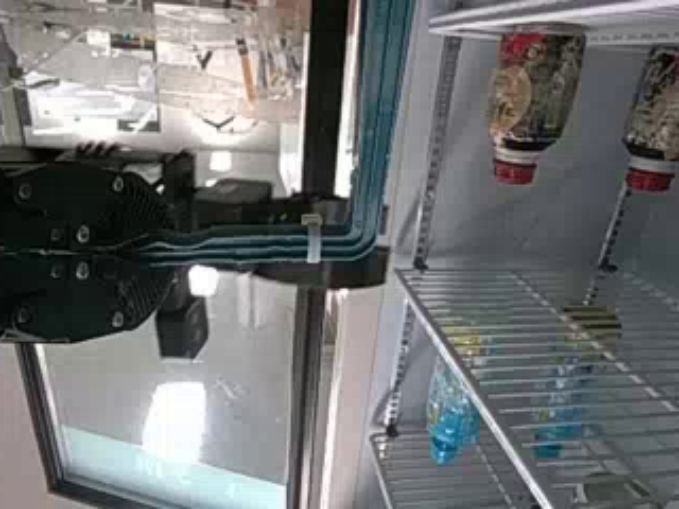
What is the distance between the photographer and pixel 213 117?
0.622 meters

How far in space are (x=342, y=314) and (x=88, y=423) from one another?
575mm

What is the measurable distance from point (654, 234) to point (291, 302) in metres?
0.512

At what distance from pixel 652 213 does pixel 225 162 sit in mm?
586

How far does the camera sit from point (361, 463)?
0.760 meters

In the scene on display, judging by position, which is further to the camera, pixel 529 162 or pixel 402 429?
pixel 402 429

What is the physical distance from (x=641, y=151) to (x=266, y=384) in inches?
24.23

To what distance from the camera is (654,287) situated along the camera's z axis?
2.027 ft

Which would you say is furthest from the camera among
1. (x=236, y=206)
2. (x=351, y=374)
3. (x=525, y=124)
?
(x=351, y=374)

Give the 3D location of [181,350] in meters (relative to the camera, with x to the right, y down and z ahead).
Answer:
(-0.134, 0.082, 0.384)

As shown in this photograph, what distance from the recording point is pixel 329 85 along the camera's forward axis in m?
0.544

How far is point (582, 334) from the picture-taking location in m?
0.503

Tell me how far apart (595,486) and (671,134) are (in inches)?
12.38

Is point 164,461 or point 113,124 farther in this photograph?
point 164,461

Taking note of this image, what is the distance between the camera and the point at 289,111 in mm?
605

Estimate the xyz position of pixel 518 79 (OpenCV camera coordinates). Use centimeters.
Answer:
(14.9, -14.7, 38.9)

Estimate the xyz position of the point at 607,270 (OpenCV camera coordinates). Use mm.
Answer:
(375, 22, 659)

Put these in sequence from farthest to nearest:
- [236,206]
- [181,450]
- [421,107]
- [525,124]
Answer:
[181,450] > [421,107] > [525,124] > [236,206]

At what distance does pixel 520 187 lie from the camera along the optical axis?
60.5 cm

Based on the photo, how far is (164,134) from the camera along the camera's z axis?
639 mm

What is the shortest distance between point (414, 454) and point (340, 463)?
12.3 centimetres

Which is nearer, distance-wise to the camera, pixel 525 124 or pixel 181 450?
pixel 525 124

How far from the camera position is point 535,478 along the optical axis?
0.973 feet
